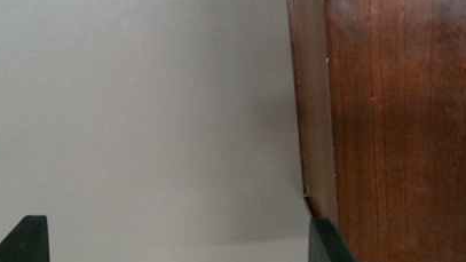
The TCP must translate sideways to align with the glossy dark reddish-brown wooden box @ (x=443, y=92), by nine inches right.
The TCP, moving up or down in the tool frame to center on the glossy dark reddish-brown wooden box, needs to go one inch up.
